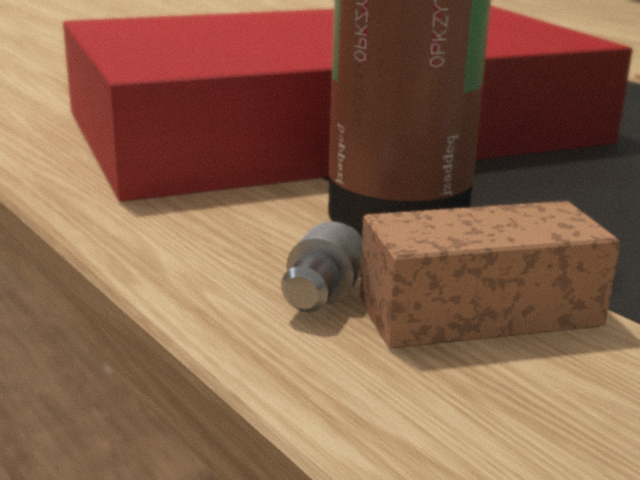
In this image, the depth of the plug seen at x=322, y=266 is roughly 23.9 cm.
The distance of the box seen at x=275, y=96 from the plug seen at x=322, y=266 is about 10.7 cm.
A straight line from pixel x=611, y=160 to pixel x=403, y=128 would be 14.0 cm long.
Pixel x=623, y=284 and pixel x=457, y=297 sit about 6.9 cm from each other.
The z-distance from the camera to the box seen at x=275, y=96 is 32.6 cm.
Pixel x=403, y=128 sits 27.7 cm from the camera.
The depth of pixel x=457, y=297 is 22.8 cm.
From the lens, pixel x=403, y=35 is about 26.5 cm away.
